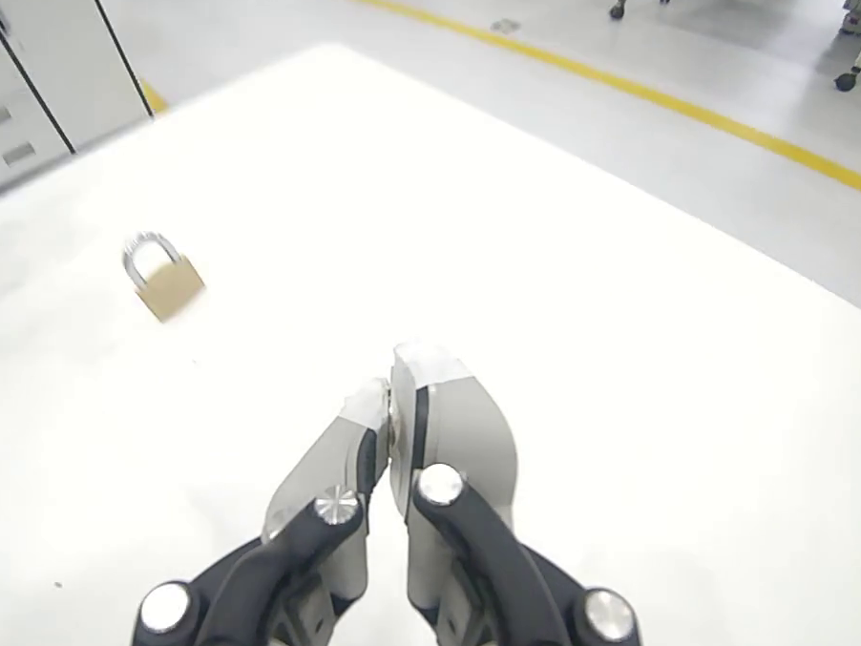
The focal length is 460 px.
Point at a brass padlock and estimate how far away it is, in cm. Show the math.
Pixel: (173, 284)
Edge pixels: (137, 290), (181, 254)
Span in pixels = sqrt((181 - 137)^2 + (290 - 254)^2) = 57 px
Real span ≈ 4.2 cm
Depth = focal length * real span / span in pixels = 460 * 4.2 / 57 = 33.9 cm
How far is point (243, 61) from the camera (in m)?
2.56
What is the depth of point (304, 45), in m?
2.59
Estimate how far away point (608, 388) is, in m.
0.26
